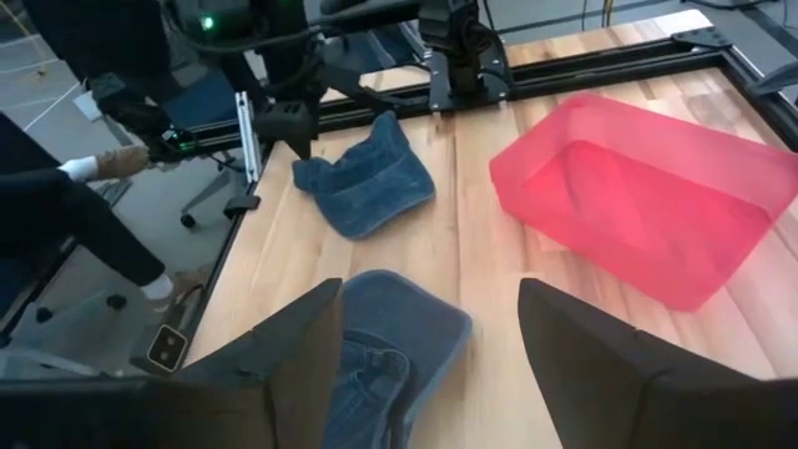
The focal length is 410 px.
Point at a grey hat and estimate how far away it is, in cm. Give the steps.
Position in the image: (367, 187)
Edge pixels: (318, 205), (412, 151)
Size in the image = √((412 − 318)² + (205 − 151)²) = 108 px
Real size ≈ 15.8 cm
Depth = focal length × real size ÷ size in the image = 410 × 15.8 ÷ 108 = 60.0 cm
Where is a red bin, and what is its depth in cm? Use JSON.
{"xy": [655, 192], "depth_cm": 47.7}
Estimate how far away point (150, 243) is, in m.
2.048
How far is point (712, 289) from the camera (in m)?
0.345
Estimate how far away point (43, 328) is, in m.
1.813
